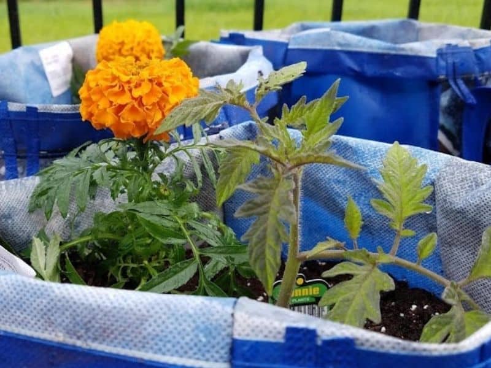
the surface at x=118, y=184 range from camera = 0.90 m
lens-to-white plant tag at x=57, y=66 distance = 1.30 m
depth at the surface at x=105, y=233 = 0.92 m
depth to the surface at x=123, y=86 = 0.92 m
